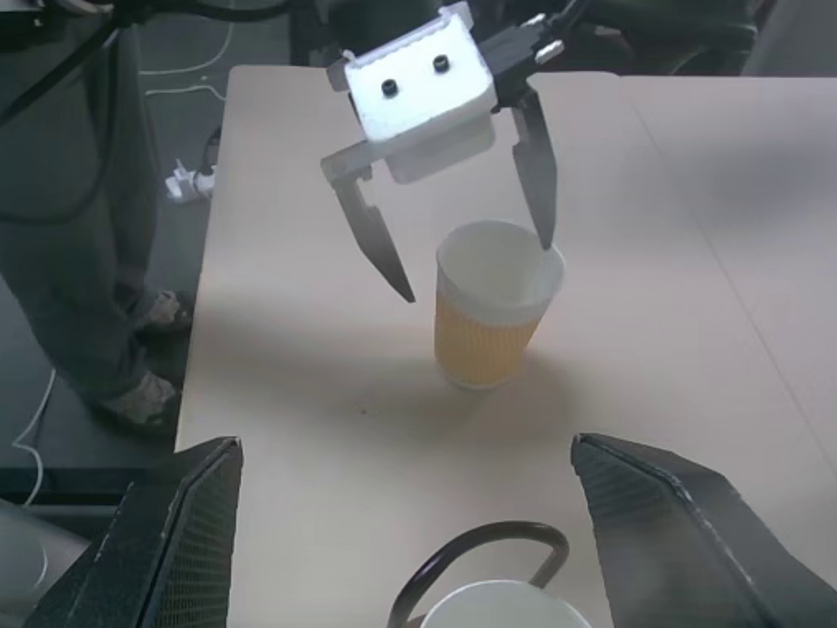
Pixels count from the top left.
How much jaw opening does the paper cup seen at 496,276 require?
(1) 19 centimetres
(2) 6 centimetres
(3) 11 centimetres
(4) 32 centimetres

(2)

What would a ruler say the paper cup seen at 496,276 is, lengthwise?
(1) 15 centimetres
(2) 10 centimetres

(2)

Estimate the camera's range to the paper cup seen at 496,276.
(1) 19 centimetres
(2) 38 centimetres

(2)

